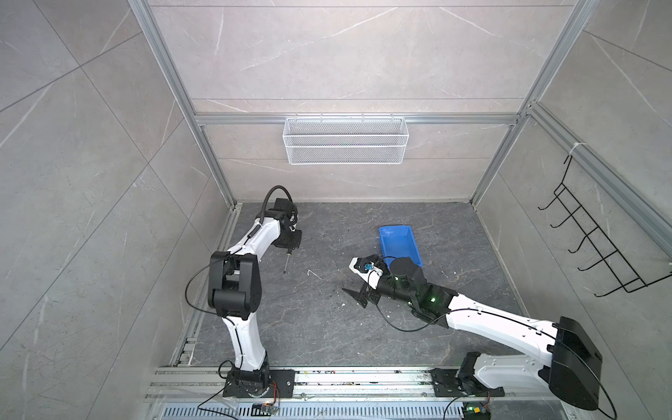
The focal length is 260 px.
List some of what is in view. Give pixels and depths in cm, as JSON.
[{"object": "aluminium base rail", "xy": [172, 384], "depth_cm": 76.5}, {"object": "white wire mesh basket", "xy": [362, 144], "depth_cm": 90.1}, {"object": "blue plastic bin", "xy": [399, 242], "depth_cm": 107.6}]
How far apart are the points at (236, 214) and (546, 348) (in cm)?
118.1
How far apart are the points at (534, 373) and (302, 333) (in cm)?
61.8
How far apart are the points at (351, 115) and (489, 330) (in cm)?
77.7
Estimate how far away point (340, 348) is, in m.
0.814
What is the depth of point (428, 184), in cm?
120.6
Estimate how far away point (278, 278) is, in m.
0.978
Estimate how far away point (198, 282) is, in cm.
101.0
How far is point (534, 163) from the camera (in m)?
0.886
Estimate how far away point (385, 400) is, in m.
0.726
